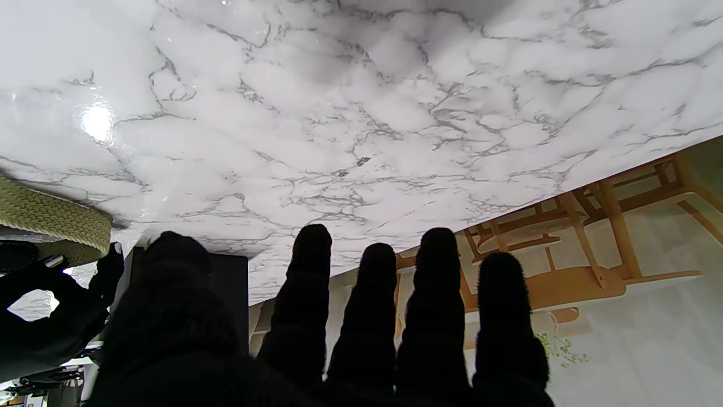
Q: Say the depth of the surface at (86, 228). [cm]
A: 26.5 centimetres
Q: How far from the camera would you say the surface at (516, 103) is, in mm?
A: 222 millimetres
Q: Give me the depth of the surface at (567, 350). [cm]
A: 48.4 centimetres
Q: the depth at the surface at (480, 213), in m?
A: 0.425 metres
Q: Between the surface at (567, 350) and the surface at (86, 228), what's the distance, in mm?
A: 641 millimetres
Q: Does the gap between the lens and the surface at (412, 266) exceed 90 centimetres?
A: No
